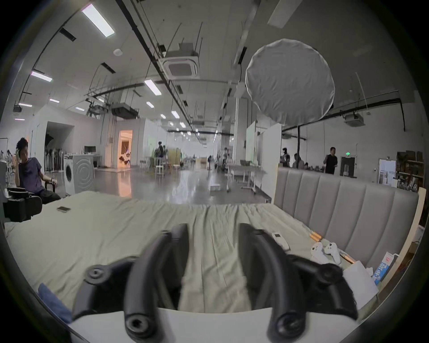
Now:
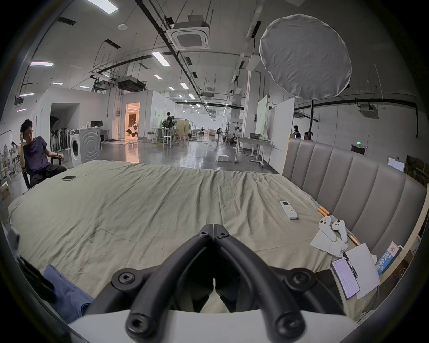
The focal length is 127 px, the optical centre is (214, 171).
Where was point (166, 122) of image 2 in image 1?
[157, 151]
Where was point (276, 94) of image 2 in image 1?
[263, 119]
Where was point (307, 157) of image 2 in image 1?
[296, 186]
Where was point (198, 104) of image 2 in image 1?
[189, 132]
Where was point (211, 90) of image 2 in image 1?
[202, 118]
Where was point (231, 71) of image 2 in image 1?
[219, 98]
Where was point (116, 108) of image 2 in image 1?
[110, 135]
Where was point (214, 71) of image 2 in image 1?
[203, 99]
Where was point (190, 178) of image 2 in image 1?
[184, 217]
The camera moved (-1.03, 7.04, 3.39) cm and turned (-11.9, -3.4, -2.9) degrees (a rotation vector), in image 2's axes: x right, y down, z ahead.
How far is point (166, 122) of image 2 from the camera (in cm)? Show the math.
Match in image 1: (157, 151)
Lens distortion: too large to triangulate
Depth ≈ 585.4 cm
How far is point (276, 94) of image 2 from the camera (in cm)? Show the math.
Match in image 1: (263, 119)
Lens distortion: too large to triangulate
Depth ≈ 549.0 cm
